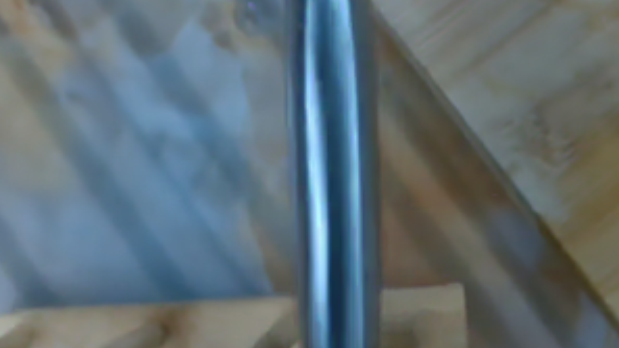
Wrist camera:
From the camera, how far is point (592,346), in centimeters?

30.0

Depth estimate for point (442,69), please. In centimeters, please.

29.0

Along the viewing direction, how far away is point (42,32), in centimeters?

32.1

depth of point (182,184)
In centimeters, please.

31.5

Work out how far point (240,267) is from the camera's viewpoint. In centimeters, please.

31.2

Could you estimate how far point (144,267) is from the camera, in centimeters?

31.6

